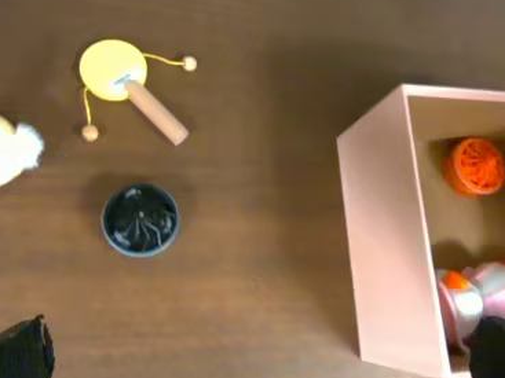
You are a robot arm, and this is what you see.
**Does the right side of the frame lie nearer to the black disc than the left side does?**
no

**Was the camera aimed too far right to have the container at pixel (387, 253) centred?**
no

